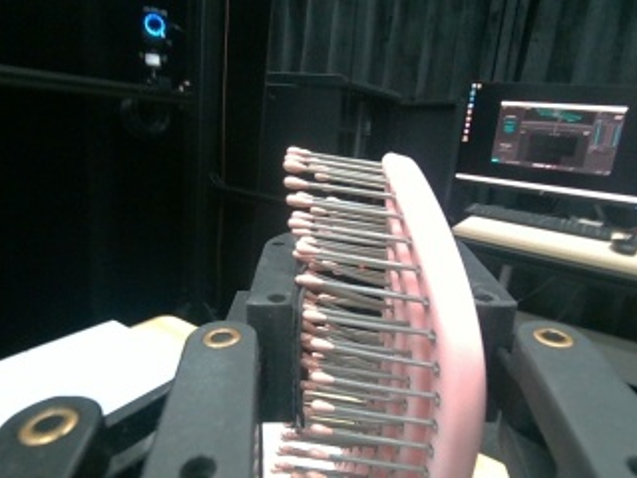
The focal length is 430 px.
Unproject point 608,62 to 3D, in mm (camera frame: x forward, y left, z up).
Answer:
(1634, -1112, 677)

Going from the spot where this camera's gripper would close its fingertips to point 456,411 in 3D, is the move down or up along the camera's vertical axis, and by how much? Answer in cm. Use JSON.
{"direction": "down", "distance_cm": 2.2}

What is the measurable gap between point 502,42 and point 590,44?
1.052 feet

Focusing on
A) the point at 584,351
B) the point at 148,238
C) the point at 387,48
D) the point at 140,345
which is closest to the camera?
the point at 584,351

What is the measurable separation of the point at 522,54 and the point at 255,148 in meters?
1.20

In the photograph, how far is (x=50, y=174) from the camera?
1.20 meters

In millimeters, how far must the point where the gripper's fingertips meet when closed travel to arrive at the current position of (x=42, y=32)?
1314

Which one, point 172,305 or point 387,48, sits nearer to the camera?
point 172,305

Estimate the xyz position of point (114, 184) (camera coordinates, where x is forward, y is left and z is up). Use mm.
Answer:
(1356, 637, 171)

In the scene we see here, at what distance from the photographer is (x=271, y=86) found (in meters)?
1.63

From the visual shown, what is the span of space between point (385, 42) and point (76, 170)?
149.3 cm

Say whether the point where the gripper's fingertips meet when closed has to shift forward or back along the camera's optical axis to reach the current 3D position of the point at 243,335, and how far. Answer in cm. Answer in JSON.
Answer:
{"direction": "back", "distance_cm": 3.9}

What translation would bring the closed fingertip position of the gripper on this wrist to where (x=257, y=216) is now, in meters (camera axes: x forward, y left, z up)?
(1.389, 0.219, 0.086)

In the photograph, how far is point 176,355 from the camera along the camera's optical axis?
1.972ft

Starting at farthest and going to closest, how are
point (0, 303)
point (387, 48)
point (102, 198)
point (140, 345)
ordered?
point (387, 48) → point (102, 198) → point (0, 303) → point (140, 345)

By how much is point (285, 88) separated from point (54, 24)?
740mm

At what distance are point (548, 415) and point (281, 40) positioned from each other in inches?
95.76

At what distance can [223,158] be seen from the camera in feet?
4.86

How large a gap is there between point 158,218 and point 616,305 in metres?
1.71

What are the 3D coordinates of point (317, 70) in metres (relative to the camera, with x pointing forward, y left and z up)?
(2.177, 0.004, 0.847)

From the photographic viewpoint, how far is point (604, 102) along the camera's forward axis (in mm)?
1321

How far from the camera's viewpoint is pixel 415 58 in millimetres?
1987

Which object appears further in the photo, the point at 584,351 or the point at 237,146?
the point at 237,146

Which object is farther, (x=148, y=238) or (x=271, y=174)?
(x=271, y=174)

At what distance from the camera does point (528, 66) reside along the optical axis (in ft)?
5.79

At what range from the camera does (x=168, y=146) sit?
4.825 ft

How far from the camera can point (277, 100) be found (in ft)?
5.31
